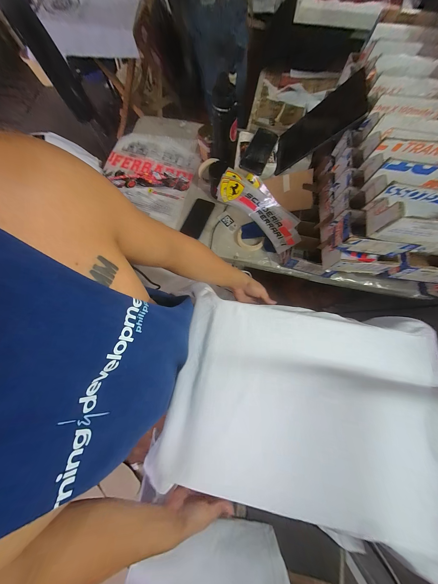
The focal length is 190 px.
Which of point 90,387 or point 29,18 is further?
point 29,18

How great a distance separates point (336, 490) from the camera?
37.8 cm

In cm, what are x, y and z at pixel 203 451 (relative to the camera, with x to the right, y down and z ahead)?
(-3.5, 36.0, 42.2)

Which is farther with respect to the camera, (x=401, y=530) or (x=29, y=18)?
(x=29, y=18)

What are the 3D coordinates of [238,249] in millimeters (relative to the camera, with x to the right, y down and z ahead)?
(72, -156, 682)

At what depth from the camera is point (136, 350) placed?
0.23 metres

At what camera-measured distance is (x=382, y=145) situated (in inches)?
15.34

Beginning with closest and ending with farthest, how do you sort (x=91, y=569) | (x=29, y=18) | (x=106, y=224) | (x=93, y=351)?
(x=93, y=351)
(x=106, y=224)
(x=91, y=569)
(x=29, y=18)

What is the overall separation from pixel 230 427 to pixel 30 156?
0.54 m

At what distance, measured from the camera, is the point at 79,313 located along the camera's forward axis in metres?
0.16

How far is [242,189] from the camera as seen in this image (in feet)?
2.22

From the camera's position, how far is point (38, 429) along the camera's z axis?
0.477 ft

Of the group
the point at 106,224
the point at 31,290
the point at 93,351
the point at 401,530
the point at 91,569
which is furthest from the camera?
the point at 401,530

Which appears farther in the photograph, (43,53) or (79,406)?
(43,53)

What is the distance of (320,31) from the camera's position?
2.975 ft

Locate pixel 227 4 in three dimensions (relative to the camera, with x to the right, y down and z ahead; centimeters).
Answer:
(3.8, -124.7, 80.7)

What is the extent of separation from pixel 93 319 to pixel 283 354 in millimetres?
409

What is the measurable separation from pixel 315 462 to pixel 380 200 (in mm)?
562

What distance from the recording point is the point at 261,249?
679 millimetres

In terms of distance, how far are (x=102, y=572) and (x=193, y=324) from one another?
41.3 cm

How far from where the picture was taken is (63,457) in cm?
16.6

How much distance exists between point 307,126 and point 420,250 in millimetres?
534

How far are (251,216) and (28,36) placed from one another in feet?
3.23
